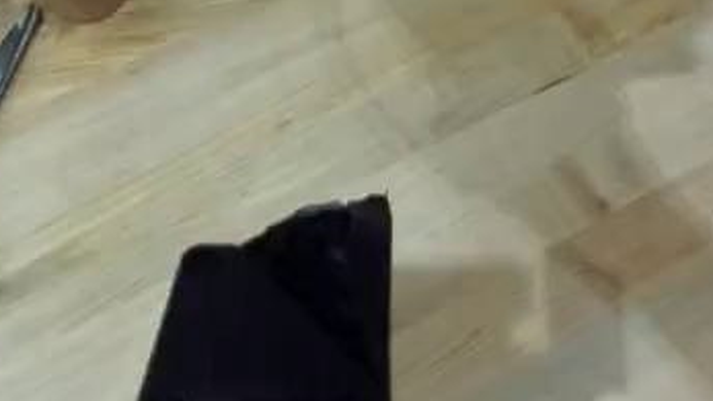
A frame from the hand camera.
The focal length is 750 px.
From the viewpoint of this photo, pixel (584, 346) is 448 millimeters away.
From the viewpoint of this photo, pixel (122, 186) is 469 millimeters away.
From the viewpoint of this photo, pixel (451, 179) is 468 millimeters away.
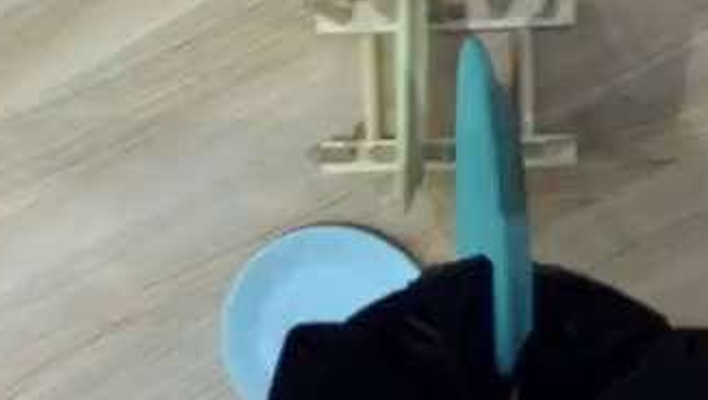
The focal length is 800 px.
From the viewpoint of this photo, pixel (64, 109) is 449 millimeters away.
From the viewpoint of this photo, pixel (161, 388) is 449 millimeters away.
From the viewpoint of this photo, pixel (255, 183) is 429 millimeters away.
